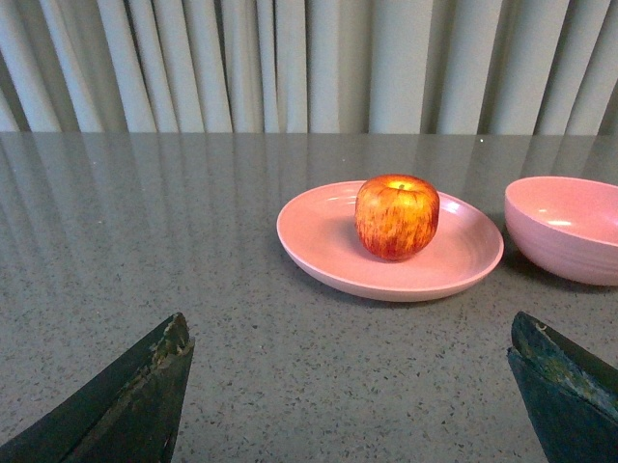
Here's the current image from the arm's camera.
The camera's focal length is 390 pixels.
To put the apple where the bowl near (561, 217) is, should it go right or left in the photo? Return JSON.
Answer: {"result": "right"}
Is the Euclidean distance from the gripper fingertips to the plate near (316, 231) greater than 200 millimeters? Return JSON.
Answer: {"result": true}
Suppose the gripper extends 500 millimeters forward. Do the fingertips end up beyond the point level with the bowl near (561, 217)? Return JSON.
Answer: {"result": true}
